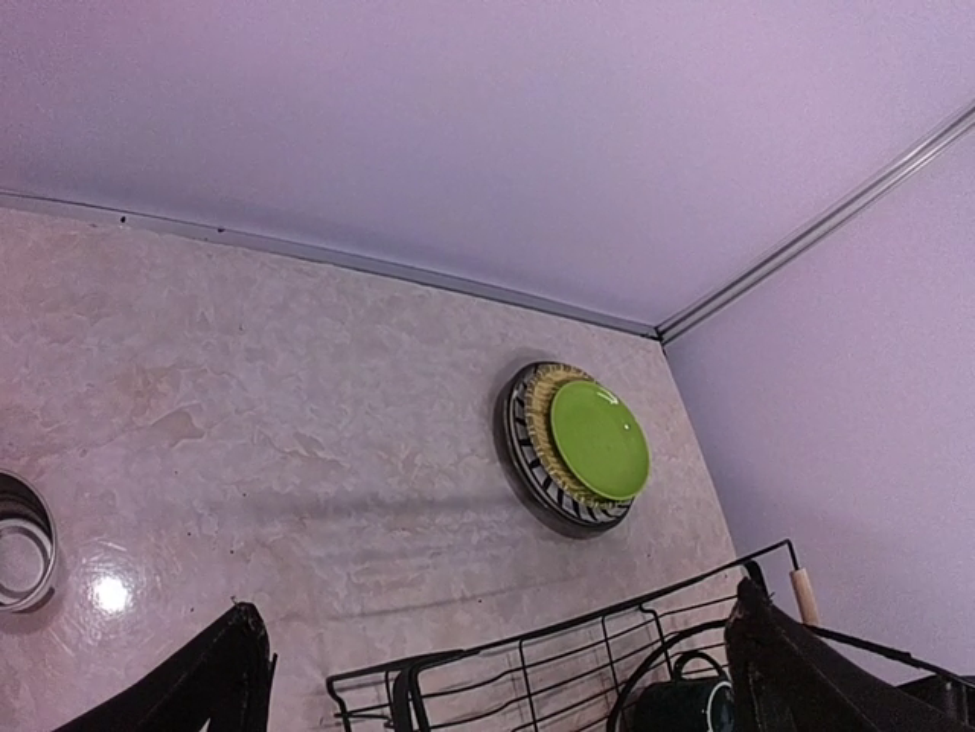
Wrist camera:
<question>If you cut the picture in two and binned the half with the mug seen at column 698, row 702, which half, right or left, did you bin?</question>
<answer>right</answer>
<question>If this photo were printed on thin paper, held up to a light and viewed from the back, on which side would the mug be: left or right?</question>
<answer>left</answer>
